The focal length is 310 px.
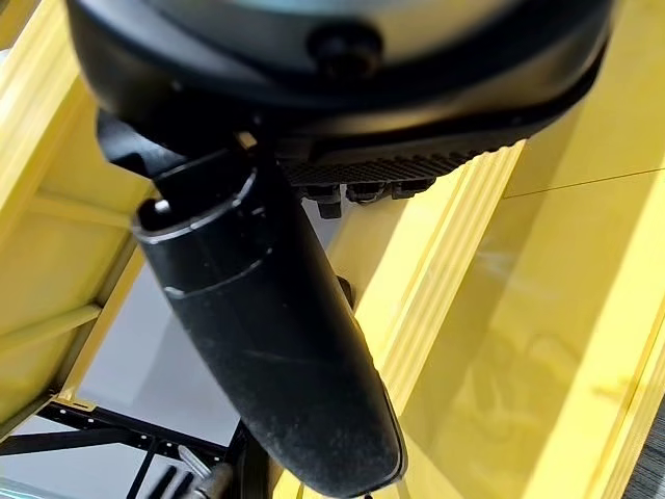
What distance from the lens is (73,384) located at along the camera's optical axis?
61.4cm

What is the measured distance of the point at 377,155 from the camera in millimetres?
71

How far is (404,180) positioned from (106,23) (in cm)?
6.8

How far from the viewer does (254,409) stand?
0.07m

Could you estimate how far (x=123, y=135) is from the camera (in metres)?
0.06

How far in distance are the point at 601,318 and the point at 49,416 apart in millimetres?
993

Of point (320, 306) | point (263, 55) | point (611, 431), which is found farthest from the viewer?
point (611, 431)

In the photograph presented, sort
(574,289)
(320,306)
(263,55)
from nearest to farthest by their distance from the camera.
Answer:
(263,55) → (320,306) → (574,289)

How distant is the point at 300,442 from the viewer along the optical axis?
0.08m

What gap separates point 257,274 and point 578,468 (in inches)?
22.42

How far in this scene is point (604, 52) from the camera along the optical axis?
62 millimetres

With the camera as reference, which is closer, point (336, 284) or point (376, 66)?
point (376, 66)

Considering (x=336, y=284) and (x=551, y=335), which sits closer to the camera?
(x=336, y=284)

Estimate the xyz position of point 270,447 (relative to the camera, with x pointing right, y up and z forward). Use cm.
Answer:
(-1.6, -4.9, 8.2)

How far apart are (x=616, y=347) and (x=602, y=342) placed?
1.9 cm

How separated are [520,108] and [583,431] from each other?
0.55 meters

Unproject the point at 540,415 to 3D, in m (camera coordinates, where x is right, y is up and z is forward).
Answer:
(0.329, -0.243, 0.487)

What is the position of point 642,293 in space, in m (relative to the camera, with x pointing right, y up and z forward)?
(0.442, -0.048, 0.437)

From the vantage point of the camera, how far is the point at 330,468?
0.282 ft

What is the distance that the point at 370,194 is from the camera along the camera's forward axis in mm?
98

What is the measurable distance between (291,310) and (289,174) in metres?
0.03

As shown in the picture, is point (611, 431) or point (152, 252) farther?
point (611, 431)

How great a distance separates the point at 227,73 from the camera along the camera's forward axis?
0.05 m
